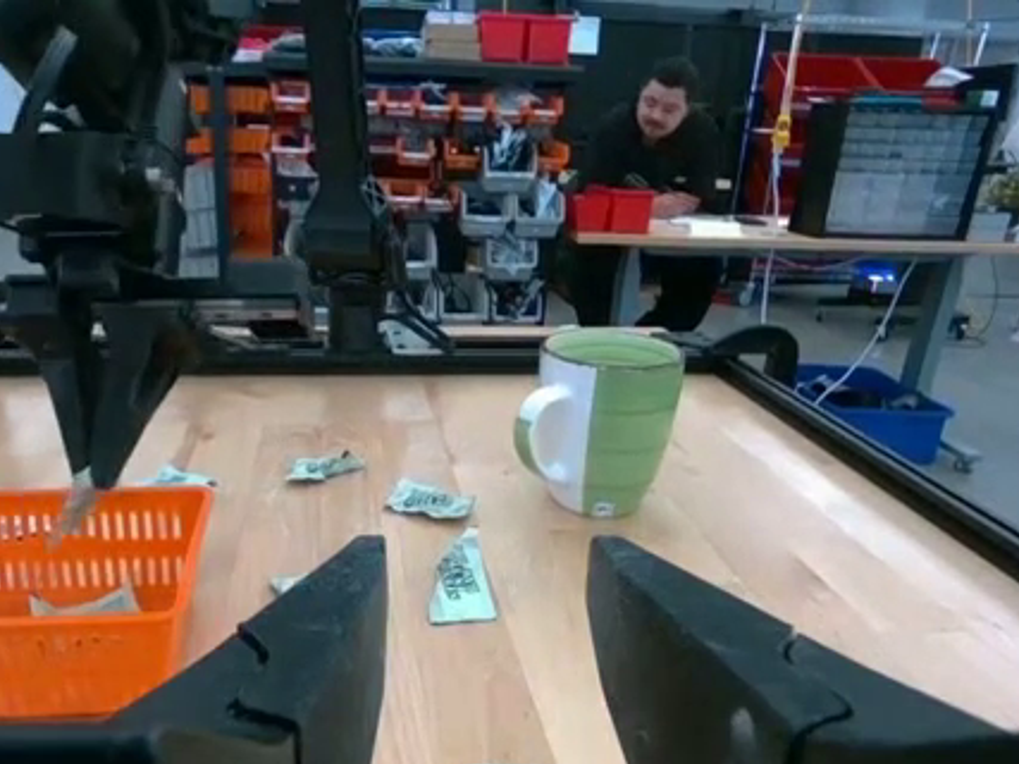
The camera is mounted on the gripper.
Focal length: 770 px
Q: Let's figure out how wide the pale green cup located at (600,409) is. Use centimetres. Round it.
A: 9 centimetres
